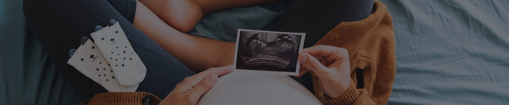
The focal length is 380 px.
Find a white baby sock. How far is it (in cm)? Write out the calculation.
Position in the image: (96, 67)
Endpoints: (71, 49), (133, 91)
Apparent span = sqrt((133 - 71)^2 + (91 - 49)^2) = 75 px
True span: about 12.1 cm
Distance = focal length * true span / apparent span = 380 * 12.1 / 75 = 61.3 cm
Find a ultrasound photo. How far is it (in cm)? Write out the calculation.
Position in the image: (268, 51)
Endpoints: (235, 49), (301, 52)
Apparent span = sqrt((301 - 235)^2 + (52 - 49)^2) = 66 px
True span: about 9.5 cm
Distance = focal length * true span / apparent span = 380 * 9.5 / 66 = 54.7 cm
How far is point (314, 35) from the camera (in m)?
0.669
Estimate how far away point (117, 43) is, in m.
0.619
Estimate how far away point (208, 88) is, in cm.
53.5
